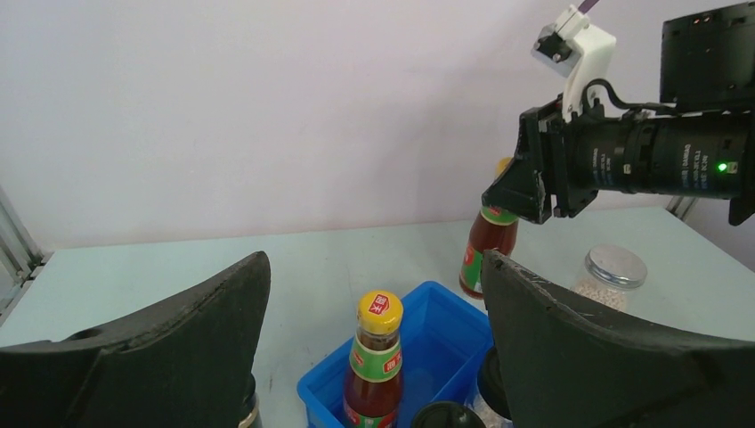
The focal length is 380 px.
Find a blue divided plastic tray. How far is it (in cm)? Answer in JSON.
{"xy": [447, 338], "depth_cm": 46.0}
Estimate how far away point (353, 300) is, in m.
0.532
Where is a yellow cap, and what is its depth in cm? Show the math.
Position in the image: (381, 308)
Edge pixels: (358, 312), (401, 312)
Span in the image = 401 - 358 = 43 px
True span ≈ 3.1 cm
Depth = focal length · true span / span in the image = 380 · 3.1 / 43 = 27.4 cm
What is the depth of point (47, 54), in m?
0.444
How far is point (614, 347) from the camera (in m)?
0.064
